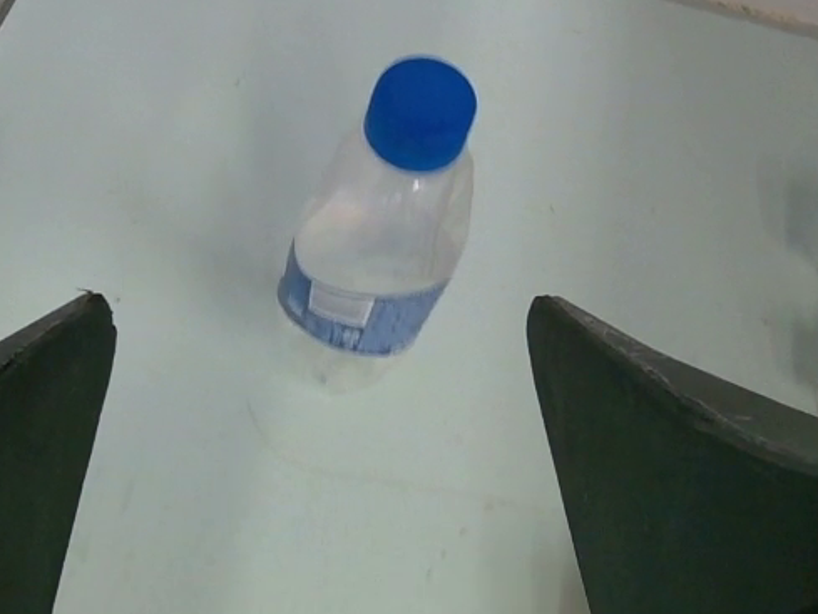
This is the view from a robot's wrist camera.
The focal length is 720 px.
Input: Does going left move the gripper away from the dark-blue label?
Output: yes
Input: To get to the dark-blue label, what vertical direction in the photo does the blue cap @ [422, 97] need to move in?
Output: down
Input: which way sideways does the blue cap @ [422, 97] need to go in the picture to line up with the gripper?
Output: left
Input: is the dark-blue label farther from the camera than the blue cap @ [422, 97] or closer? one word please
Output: farther
